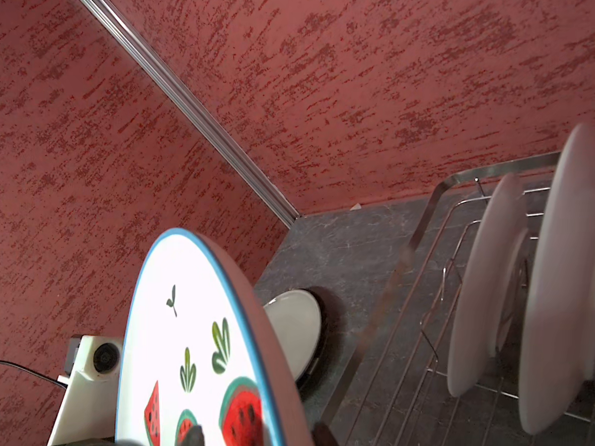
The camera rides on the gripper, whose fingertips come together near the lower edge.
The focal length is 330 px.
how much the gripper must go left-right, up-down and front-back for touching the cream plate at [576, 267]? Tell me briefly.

About 0.173 metres right, 0.003 metres up and 0.090 metres forward.

